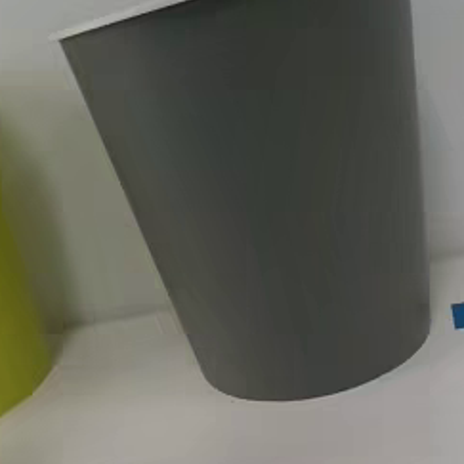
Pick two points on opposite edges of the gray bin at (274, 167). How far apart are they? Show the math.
True size: about 16.3 cm
Edges: (142, 230), (417, 149)
Size in pixels = sqrt((417 - 142)^2 + (230 - 149)^2) = 287 px
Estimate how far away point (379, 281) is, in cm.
42.2
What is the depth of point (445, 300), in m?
0.513
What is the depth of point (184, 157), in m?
0.387
